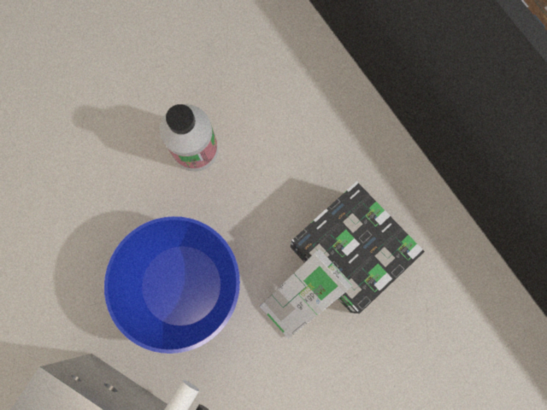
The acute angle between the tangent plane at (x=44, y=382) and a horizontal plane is 0°.
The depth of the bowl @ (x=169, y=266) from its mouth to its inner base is 2.3 inches.
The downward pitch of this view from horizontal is 79°.
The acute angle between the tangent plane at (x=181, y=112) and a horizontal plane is 0°.
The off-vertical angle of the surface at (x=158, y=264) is 90°.
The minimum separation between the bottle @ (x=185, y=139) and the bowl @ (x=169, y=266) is 2.7 inches.
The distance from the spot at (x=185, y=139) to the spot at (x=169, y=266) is 6.3 inches.
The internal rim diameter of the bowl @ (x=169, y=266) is 5.6 inches.
